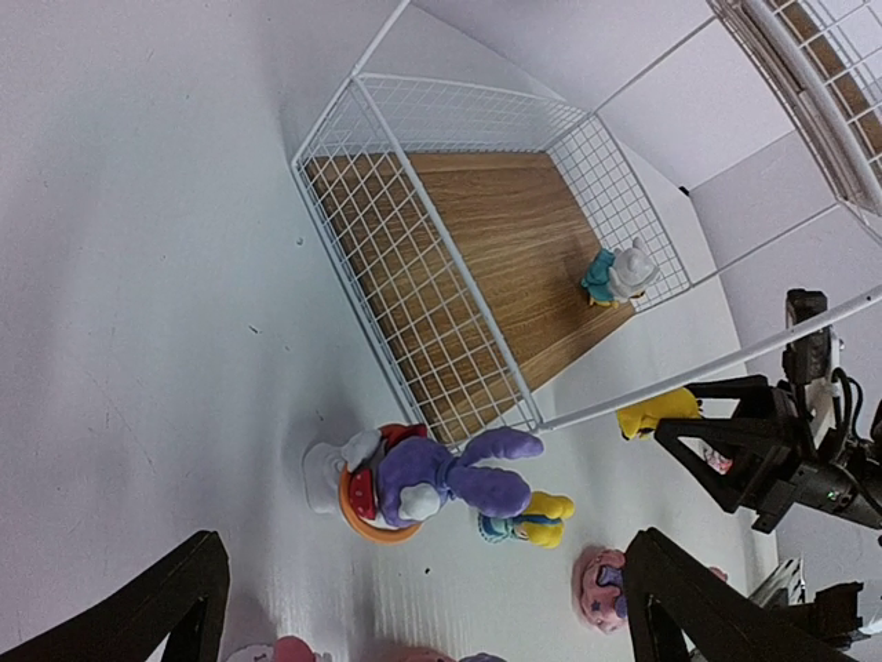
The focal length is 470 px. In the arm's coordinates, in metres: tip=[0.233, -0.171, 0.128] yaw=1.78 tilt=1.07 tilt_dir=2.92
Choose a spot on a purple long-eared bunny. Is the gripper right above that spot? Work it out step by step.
Purple long-eared bunny: pixel (418, 461)
Spot straight below the gripper: (252, 546)
Gap right in the image ≈ 0.037 m
Gap up in the image ≈ 0.036 m
Image right, in the arm's axes = (cos(yaw), sin(yaw)) = (cos(1.78), sin(1.78)) = (-0.208, 0.978)
Image up, in the arm's axes = (-sin(yaw), cos(yaw)) = (-0.978, -0.208)
Move = gap right × image right + gap up × image up = 0.037 × (-0.208, 0.978) + 0.036 × (-0.978, -0.208) = (-0.043, 0.029) m
Target = tip + move = (0.233, -0.171) + (-0.043, 0.029) = (0.190, -0.142) m
Length of the move = √((-0.043)² + 0.029²) = 0.052 m
Lined up (within 0.02 m)? 0.052 ≥ 0.02, so no
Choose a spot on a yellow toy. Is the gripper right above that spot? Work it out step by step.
Yellow toy: pixel (540, 523)
Spot straight below the gripper: (252, 546)
Gap right in the image ≈ 0.136 m
Gap up in the image ≈ 0.015 m
Image right, in the arm's axes = (cos(yaw), sin(yaw)) = (cos(1.78), sin(1.78)) = (-0.208, 0.978)
Image up, in the arm's axes = (-sin(yaw), cos(yaw)) = (-0.978, -0.208)
Move = gap right × image right + gap up × image up = 0.136 × (-0.208, 0.978) + 0.015 × (-0.978, -0.208) = (-0.043, 0.130) m
Target = tip + move = (0.233, -0.171) + (-0.043, 0.130) = (0.190, -0.041) m
Length of the move = √((-0.043)² + 0.130²) = 0.137 m
Lined up (within 0.02 m)? 0.137 ≥ 0.02, so no
